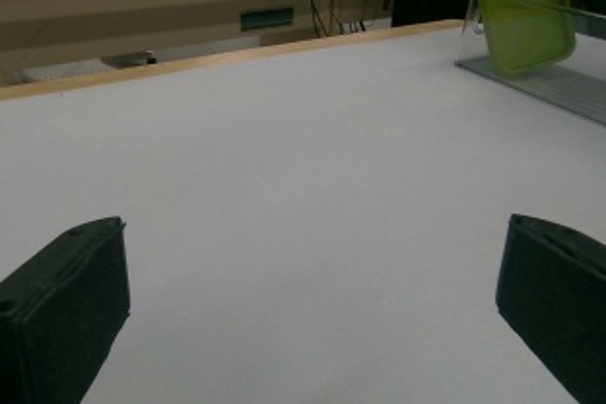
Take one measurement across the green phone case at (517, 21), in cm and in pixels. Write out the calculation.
Actual size ~ 6.9 cm
Opposite edges: (484, 27), (567, 13)
Size in the image = sqrt((567 - 484)**2 + (27 - 13)**2) = 84 px
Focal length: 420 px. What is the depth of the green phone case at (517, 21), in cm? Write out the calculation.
Depth = focal length * actual size / size in the image = 420 * 6.9 / 84 = 34.5 cm
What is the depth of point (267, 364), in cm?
16.3
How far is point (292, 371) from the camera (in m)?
0.160
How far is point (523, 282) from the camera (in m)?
0.087
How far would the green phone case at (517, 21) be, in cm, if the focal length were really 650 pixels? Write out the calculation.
Depth = focal length * actual size / size in the image = 650 * 6.9 / 84 = 53.4 cm
